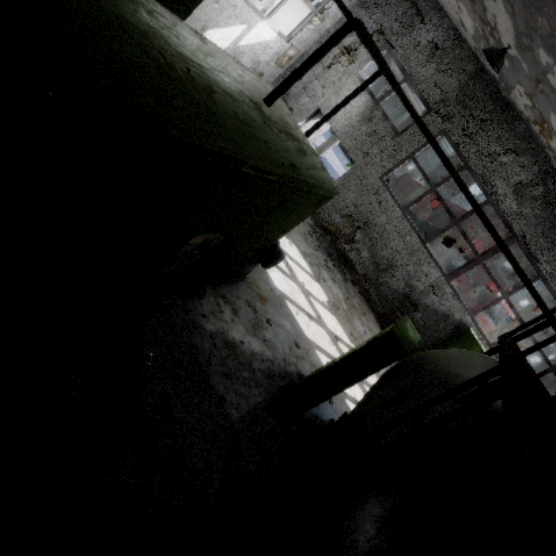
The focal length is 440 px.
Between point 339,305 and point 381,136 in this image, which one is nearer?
point 339,305

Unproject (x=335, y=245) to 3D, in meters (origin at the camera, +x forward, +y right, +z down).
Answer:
(15.04, 2.01, -1.11)

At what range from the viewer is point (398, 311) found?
46.5 feet

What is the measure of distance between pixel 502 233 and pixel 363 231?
9292 mm

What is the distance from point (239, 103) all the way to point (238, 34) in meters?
9.30

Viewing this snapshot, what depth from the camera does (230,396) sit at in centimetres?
681

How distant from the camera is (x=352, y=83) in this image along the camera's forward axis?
14.4 m

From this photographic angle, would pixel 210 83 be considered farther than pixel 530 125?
No

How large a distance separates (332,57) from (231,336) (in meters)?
11.1

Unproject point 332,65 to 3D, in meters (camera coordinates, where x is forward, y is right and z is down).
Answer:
(14.63, 1.85, -7.01)

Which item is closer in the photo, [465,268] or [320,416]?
[320,416]

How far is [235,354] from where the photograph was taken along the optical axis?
752cm

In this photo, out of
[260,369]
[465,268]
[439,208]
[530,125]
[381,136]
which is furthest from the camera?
[439,208]

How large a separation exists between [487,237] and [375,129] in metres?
9.28

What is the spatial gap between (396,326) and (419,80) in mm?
9823

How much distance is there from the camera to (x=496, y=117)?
40.8ft

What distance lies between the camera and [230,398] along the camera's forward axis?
22.2ft

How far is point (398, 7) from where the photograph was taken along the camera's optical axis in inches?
532

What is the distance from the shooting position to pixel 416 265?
544 inches

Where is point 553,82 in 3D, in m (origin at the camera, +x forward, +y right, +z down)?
(7.94, 5.28, -3.75)

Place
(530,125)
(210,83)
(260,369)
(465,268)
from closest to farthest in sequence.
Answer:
(210,83) → (260,369) → (530,125) → (465,268)

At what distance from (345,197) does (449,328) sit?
5.54m

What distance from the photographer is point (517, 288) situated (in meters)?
12.5
